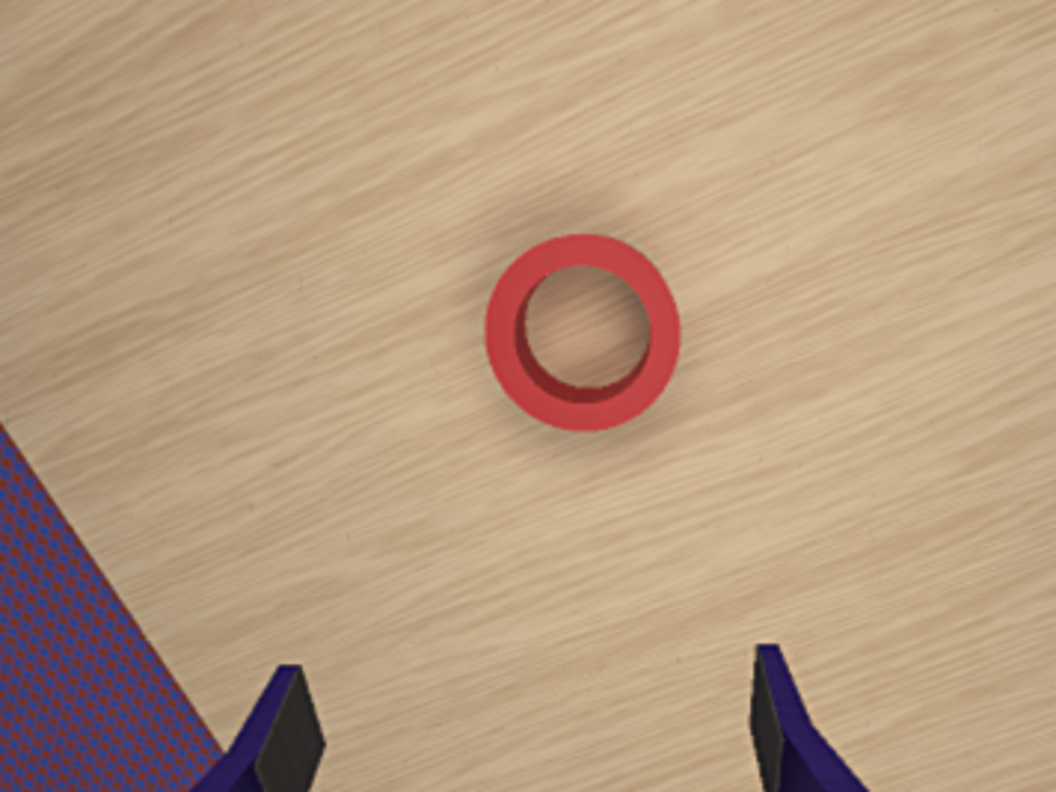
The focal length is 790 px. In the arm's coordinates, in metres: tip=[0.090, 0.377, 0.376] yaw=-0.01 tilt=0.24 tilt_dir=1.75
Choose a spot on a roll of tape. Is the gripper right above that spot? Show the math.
Roll of tape: pixel (565, 396)
Spot straight below the gripper: (603, 383)
Gap right in the picture ~ -0.021 m
Gap up in the picture ~ 0.000 m
Picture right, in the arm's axes = (cos(yaw), sin(yaw)) = (cos(-0.01), sin(-0.01)) = (1.000, -0.010)
Picture up, in the arm's axes = (-sin(yaw), cos(yaw)) = (0.010, 1.000)
Move = gap right * picture right + gap up * picture up = -0.021 * (1.000, -0.010) + 0.000 * (0.010, 1.000) = (-0.021, 0.000) m
New position = tip + move = (0.090, 0.377) + (-0.021, 0.000) = (0.069, 0.377) m
Length of the move = sqrt((-0.021)**2 + 0.000**2) = 0.021 m
Lined up (within 0.02 m)? 0.021 >= 0.02, so no
